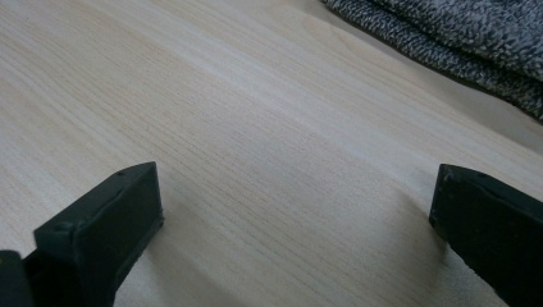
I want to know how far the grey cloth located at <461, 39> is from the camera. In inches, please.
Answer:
4.5
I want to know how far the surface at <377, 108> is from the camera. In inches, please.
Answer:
4.7
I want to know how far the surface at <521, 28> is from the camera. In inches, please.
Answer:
4.2
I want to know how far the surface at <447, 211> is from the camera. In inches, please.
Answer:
3.0
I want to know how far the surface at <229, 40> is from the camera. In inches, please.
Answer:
5.5
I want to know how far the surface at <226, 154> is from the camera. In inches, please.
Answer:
4.4
